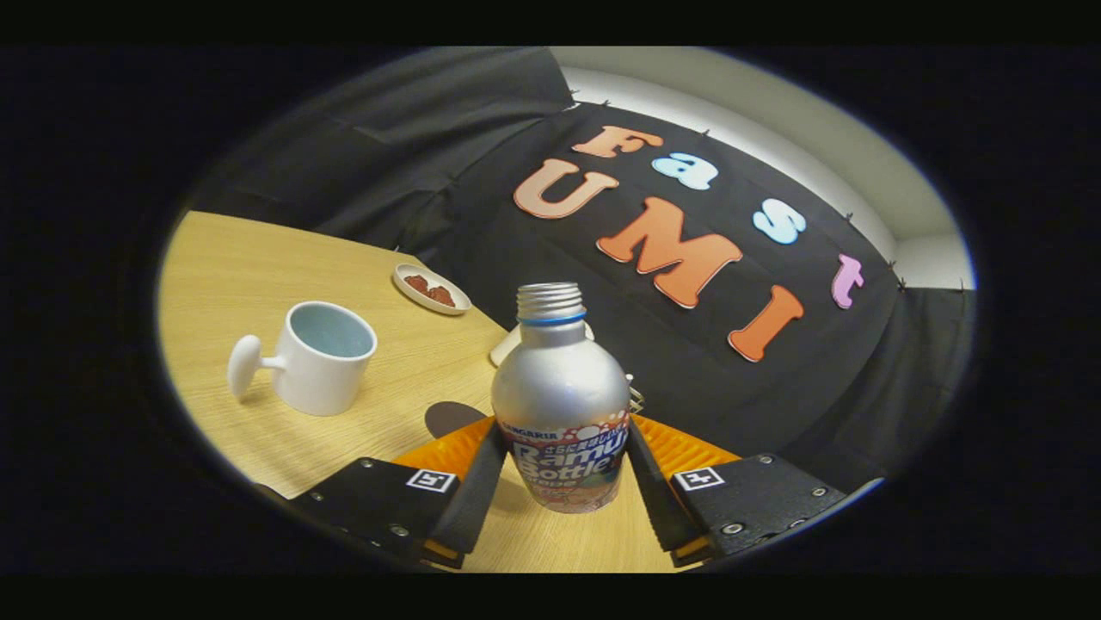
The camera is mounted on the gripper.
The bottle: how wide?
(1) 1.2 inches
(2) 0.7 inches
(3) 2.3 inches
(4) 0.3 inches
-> 3
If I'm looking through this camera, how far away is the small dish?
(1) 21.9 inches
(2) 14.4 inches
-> 1
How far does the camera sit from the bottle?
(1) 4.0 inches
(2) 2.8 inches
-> 1
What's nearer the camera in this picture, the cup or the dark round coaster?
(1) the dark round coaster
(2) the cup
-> 2
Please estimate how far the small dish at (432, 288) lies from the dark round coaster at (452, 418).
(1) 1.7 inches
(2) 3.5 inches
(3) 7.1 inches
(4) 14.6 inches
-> 4
